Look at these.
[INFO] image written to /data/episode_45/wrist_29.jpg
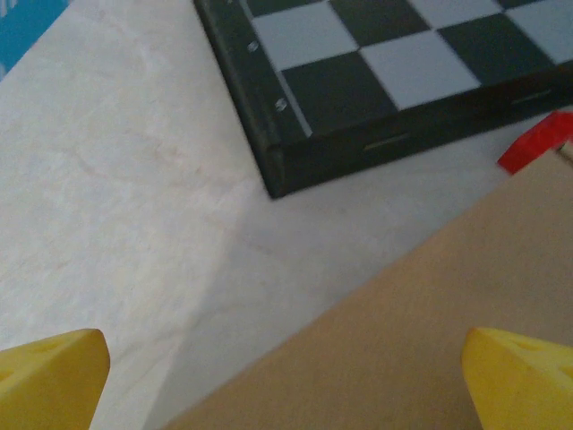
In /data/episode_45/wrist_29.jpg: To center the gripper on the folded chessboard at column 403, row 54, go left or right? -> right
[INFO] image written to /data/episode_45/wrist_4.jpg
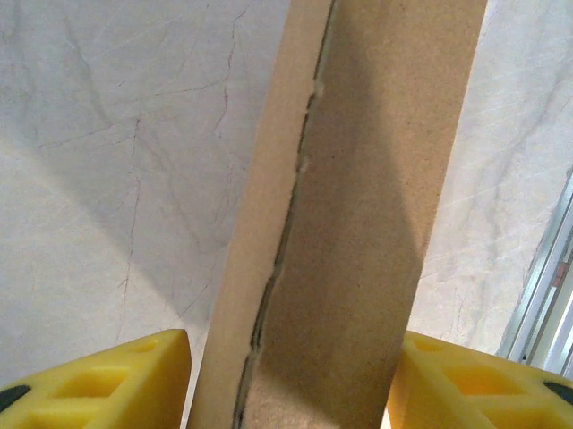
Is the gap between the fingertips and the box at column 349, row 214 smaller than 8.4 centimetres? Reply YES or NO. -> YES
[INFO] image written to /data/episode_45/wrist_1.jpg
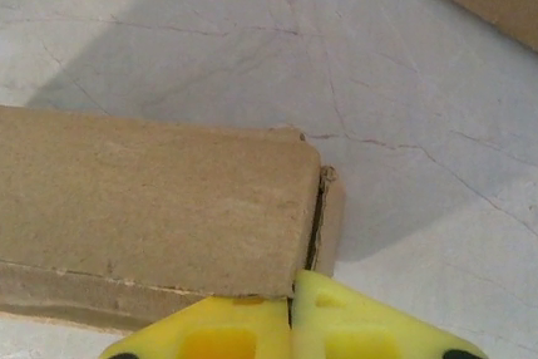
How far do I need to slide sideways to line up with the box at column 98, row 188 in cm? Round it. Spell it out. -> four centimetres to the left
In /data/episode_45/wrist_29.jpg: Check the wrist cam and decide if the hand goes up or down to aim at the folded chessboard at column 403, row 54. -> up
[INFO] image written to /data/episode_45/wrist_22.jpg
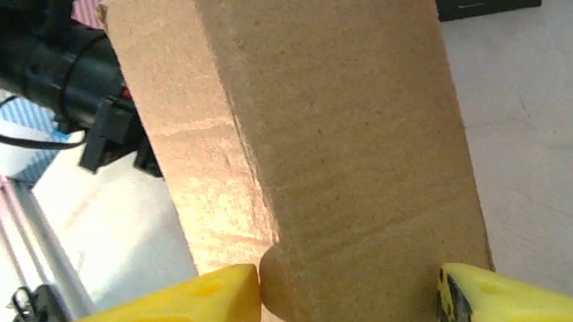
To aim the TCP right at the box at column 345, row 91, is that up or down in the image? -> up
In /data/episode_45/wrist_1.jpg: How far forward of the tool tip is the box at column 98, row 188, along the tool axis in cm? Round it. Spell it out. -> two centimetres
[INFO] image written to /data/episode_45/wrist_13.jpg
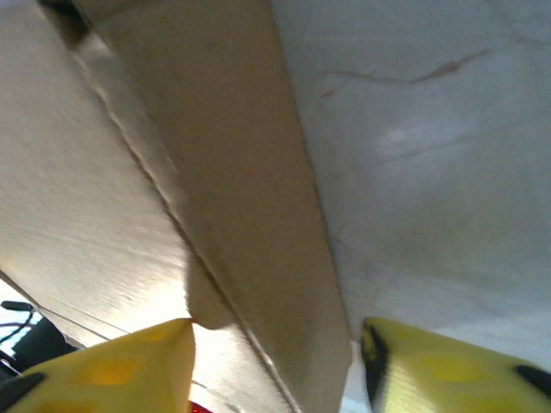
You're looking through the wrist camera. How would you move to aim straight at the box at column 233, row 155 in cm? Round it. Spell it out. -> one centimetre to the left and five centimetres up
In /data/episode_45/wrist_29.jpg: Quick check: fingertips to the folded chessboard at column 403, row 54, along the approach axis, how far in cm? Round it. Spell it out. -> eleven centimetres
